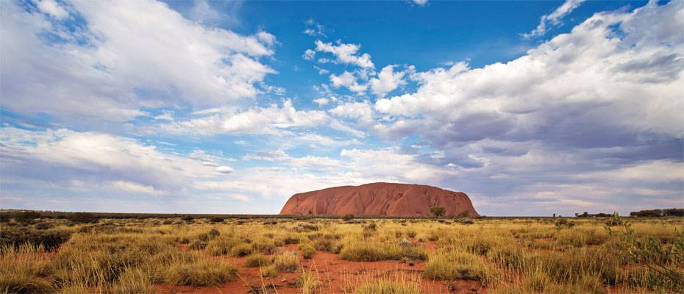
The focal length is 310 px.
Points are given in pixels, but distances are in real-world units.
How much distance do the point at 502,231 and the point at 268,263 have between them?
44.8 feet

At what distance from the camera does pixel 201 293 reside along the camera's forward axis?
5.97 meters

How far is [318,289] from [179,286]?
9.76ft

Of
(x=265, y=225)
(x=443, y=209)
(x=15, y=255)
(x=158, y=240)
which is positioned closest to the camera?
(x=15, y=255)

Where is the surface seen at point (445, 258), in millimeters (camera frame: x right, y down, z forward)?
(2588, 2791, 7664)

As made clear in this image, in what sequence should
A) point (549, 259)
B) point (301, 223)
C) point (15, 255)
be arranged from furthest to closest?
1. point (301, 223)
2. point (15, 255)
3. point (549, 259)

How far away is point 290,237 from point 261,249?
3.58 meters

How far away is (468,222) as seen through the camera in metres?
32.8

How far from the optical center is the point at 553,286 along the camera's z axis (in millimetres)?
5023

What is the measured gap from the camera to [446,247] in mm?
10672

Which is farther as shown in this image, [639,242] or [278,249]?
[278,249]

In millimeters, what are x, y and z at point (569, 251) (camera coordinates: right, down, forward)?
(5893, 2694, 7922)

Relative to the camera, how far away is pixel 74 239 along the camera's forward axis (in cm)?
1234

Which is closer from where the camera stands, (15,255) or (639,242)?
(639,242)

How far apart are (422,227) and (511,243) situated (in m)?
10.8

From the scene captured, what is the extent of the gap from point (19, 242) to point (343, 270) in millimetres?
11880

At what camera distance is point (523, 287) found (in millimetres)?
4801

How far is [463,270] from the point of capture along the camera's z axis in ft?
22.6

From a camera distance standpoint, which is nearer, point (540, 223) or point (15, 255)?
point (15, 255)

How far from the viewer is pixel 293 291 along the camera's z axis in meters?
5.90

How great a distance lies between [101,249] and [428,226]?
20159mm

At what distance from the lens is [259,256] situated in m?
8.62

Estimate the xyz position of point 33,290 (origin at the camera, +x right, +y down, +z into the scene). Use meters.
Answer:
(-5.81, 2.71, 5.76)
